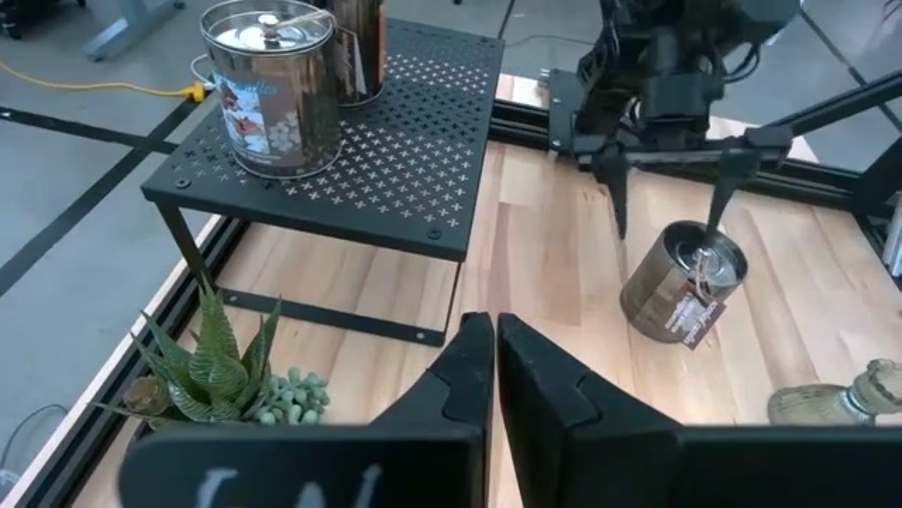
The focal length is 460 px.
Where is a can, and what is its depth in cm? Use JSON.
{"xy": [268, 35], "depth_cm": 26.4}
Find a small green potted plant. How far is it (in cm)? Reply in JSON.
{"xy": [212, 385], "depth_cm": 24.8}
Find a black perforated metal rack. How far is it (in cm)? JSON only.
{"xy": [389, 199], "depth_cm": 31.6}
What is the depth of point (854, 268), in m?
0.541
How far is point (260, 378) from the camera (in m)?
0.275
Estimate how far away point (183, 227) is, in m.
0.341
